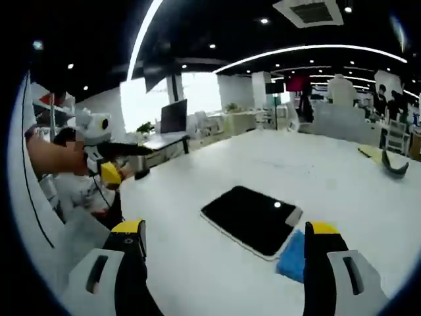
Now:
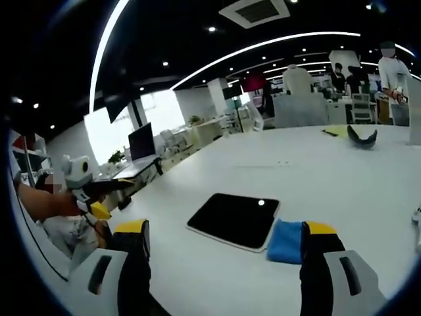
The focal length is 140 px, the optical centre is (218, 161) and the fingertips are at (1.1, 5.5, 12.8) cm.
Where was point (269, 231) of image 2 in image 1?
[285, 240]
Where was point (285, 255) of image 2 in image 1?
[296, 271]
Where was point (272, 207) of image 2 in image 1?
[287, 211]
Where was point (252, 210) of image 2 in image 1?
[270, 212]
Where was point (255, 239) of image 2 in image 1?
[268, 245]
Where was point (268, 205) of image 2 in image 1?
[283, 208]
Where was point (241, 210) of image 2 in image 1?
[259, 209]
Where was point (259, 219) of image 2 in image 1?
[275, 224]
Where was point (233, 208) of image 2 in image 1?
[252, 205]
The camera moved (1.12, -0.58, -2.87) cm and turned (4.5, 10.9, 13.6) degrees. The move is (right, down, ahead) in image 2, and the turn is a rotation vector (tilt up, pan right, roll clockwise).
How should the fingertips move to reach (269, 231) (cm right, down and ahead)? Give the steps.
Match in image 1: (285, 240)
Lens distortion: too large to triangulate
Estimated depth: about 26.6 cm
Right of the camera: about 11.1 cm
Down from the camera: about 15.4 cm
From the fingertips = (right, down, depth) - fingertips = (11.1, 15.4, 26.6) - (1.1, 5.5, 12.8) = (10.0, 9.9, 13.8) cm
Would the fingertips close on that exact spot? no
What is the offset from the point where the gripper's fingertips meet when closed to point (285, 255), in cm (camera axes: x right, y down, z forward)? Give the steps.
Match in image 1: (296, 271)
Lens distortion: too large to triangulate
Estimated depth: about 18.9 cm
Right of the camera: about 12.0 cm
Down from the camera: about 17.0 cm
From the fingertips = (right, down, depth) - fingertips = (12.0, 17.0, 18.9) - (1.1, 5.5, 12.8) = (10.9, 11.5, 6.1) cm
Would the fingertips close on that exact spot? no
